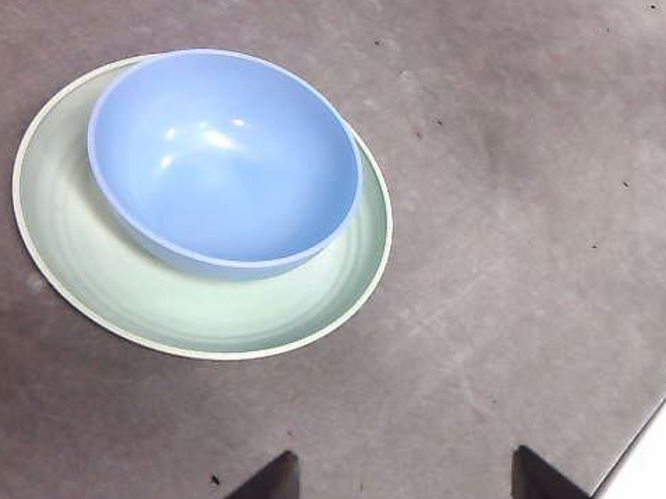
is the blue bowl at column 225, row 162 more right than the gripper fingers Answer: no
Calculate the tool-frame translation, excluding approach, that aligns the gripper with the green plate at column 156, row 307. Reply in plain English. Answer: In the end effector's frame, pointing the fingers straight at the green plate at column 156, row 307 calls for a shift of 131 millimetres to the left and 40 millimetres down.
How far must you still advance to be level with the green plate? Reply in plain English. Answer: Counting only the direction the gripper points, the green plate is ahead of the jaw tips by 206 millimetres.
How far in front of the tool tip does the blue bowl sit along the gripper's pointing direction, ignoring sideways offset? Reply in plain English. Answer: Along where the gripper points, the separation between its tips and the blue bowl is 289 millimetres.
